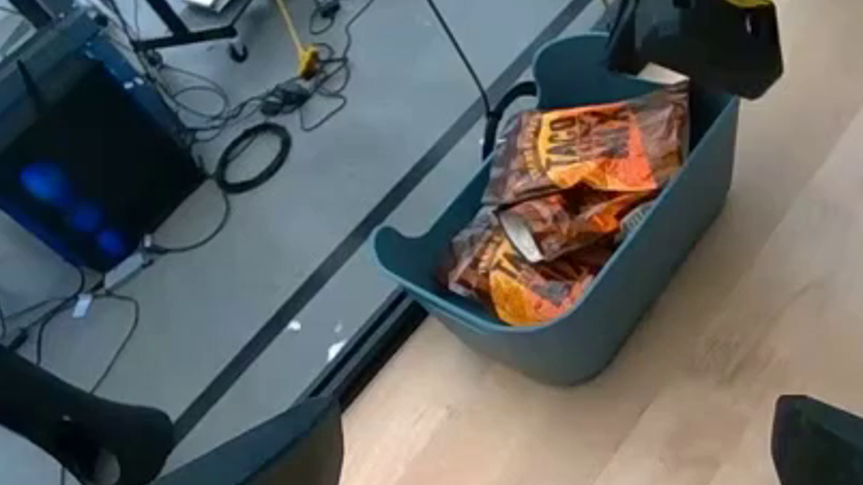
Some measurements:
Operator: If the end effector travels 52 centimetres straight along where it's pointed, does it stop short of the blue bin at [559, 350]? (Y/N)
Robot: N
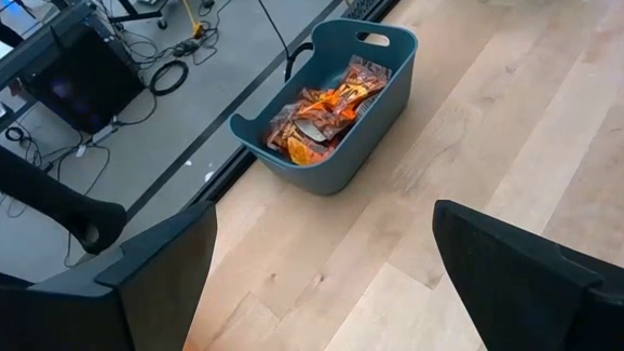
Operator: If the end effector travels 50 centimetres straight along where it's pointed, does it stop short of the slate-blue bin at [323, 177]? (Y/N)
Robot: N
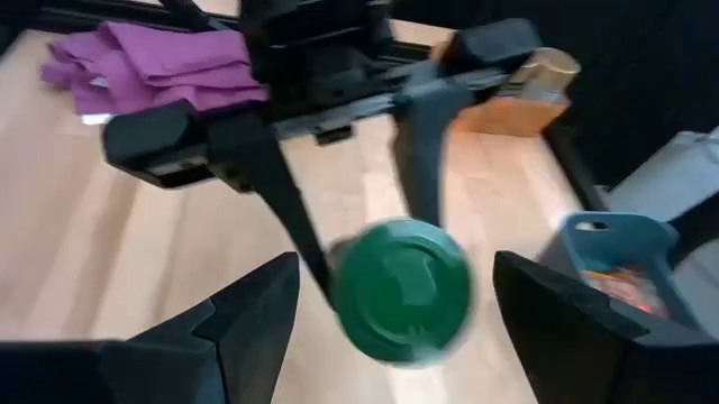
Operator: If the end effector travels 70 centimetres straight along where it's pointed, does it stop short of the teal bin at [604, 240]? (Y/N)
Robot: N
